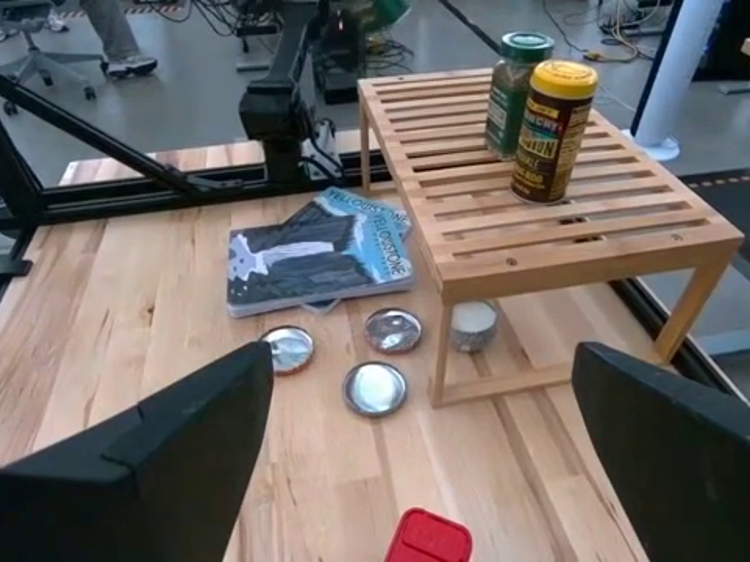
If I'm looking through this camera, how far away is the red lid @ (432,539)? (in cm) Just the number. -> 31.7
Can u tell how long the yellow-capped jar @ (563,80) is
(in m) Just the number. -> 0.112
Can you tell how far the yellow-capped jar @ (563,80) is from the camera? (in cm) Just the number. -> 37.4
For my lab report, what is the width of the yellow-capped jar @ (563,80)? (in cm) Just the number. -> 4.7
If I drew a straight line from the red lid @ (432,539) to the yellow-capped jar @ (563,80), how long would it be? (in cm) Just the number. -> 33.3
